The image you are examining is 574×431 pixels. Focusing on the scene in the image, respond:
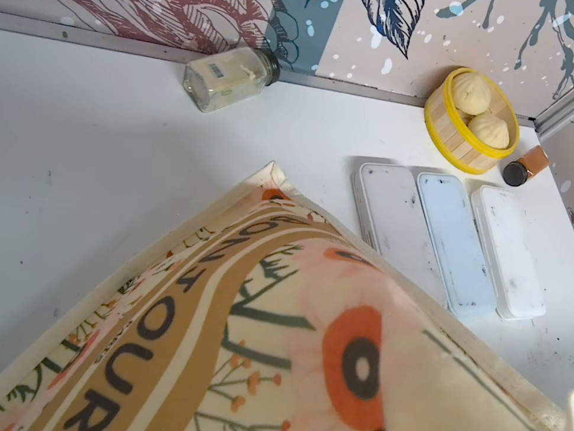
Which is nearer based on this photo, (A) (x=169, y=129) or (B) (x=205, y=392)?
(B) (x=205, y=392)

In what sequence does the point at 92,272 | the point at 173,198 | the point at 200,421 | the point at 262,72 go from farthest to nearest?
1. the point at 262,72
2. the point at 173,198
3. the point at 92,272
4. the point at 200,421

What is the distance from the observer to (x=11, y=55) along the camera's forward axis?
47.2 cm

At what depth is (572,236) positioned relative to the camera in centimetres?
67.3

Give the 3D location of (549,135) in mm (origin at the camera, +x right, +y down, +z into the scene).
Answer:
(604, -177, 805)

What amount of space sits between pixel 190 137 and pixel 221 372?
1.225 feet

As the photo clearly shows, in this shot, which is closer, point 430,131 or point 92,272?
point 92,272

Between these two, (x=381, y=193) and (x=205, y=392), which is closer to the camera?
(x=205, y=392)

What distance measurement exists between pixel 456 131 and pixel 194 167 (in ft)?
1.271

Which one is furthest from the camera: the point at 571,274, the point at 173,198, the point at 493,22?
the point at 571,274

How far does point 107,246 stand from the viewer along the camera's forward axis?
0.424 m

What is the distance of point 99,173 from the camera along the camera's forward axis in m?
0.449

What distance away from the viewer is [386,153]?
1.924 ft

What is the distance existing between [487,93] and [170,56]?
0.482 meters

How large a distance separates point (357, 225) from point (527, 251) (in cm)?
29.8

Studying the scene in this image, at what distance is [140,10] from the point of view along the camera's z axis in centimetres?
52.0

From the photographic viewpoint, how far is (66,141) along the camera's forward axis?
1.481 ft

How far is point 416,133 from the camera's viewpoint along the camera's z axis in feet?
2.058

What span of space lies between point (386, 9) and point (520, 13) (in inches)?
9.01

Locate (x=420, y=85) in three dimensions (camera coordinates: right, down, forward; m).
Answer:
(0.238, -0.219, 0.680)

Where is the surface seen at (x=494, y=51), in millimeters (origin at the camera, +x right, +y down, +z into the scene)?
(356, -269, 627)

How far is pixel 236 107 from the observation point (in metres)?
0.530

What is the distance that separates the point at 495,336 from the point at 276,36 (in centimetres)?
50.0
